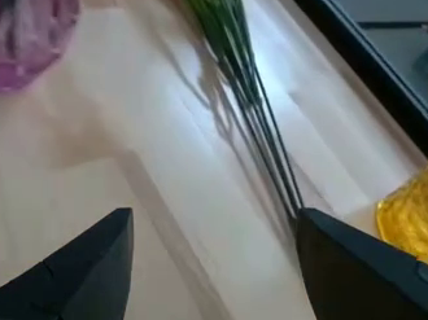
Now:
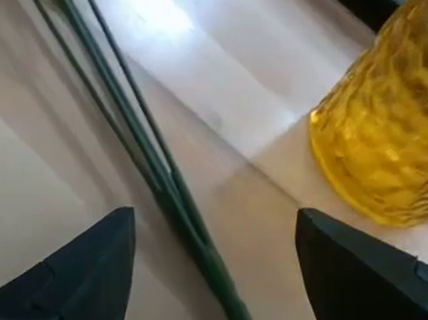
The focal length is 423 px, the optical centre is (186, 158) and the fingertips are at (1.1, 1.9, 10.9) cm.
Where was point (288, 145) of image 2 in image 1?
[363, 217]
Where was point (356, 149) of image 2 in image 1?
[405, 225]
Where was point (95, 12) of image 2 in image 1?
[269, 110]
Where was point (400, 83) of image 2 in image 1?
out of view
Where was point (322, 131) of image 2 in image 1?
[384, 213]
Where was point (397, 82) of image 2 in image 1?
out of view
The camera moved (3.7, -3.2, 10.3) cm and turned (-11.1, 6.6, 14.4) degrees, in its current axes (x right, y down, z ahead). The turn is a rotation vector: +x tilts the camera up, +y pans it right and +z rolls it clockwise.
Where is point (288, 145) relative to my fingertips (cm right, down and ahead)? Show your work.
In image 1: (363, 217)
Lens distortion: small
Without the rotation = (363, 217) rotated by (11.1, -6.6, -14.4) degrees = (307, 97)
Disparity in y = 97 − 145 = -48 px
Pixels from centre = 97 − 158 = -61 px
Depth = (focal length × move down − pixels from centre × move ahead) / disparity = (423 × (-3.2) − (-61) × 10.3) / (-48) = (-1353.6 − (-628.3)) / (-48) = -725.3 / (-48) = 15.1 cm
Right of the camera = (x − centre x) × depth / focal length = (288 − 186) × 15.1 / 423 = 3.6 cm
Down from the camera = (y − centre y) × depth / focal length = (145 − 158) × 15.1 / 423 = -0.5 cm
Offset = (right, down, depth) − fingertips = (3.6, -0.5, 15.1) − (1.1, 1.9, 10.9) = (2.5, -2.4, 4.2) cm
Is that point where the fingertips would close? no
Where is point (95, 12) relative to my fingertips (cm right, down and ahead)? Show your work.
In image 1: (269, 110)
Lens distortion: small
Without the rotation = (269, 110) rotated by (11.1, -6.6, -14.4) degrees = (197, 12)
Disparity in x = 197 − 95 = 102 px
Pixels from centre = 197 − 186 = 11 px
Depth = (focal length × move right − pixels from centre × move ahead) / disparity = (423 × 3.7 − 11 × 10.3) / 102 = (1565.1 − 113.3) / 102 = 1451.8 / 102 = 14.2 cm
Right of the camera = (x − centre x) × depth / focal length = (95 − 186) × 14.2 / 423 = -3.1 cm
Down from the camera = (y − centre y) × depth / focal length = (12 − 158) × 14.2 / 423 = -4.9 cm
Offset = (right, down, depth) − fingertips = (-3.1, -4.9, 14.2) − (1.1, 1.9, 10.9) = (-4.2, -6.8, 3.3) cm
Is that point where the fingertips would close? no
